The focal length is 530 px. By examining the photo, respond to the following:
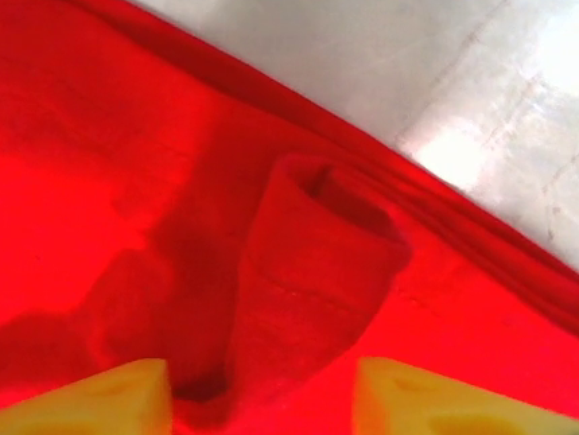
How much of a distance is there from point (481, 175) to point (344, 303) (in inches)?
1.45

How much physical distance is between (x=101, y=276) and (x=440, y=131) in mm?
77

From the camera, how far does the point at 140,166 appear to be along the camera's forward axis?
3.89 inches

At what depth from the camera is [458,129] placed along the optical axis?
99 millimetres

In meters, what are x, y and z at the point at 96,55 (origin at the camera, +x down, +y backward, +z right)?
(-0.028, -0.088, -0.034)

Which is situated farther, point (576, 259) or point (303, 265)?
point (576, 259)

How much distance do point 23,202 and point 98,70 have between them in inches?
1.30

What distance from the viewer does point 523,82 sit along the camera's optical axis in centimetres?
9.2

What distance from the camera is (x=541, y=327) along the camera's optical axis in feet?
0.39

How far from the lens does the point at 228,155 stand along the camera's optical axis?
9.8 centimetres

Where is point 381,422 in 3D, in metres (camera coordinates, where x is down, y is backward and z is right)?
(0.029, -0.078, 0.013)

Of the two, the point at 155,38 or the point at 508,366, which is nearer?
the point at 155,38

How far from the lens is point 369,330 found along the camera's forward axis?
0.12m

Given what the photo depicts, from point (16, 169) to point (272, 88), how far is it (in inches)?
2.03

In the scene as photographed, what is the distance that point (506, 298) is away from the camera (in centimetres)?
11.5

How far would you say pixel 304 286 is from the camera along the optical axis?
0.317ft

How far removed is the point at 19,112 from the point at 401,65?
6.9 cm

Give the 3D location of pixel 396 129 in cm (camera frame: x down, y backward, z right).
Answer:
(-1.6, -9.9, 2.0)

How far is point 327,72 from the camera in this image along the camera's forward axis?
0.303ft

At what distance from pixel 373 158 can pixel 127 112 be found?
4.6 cm
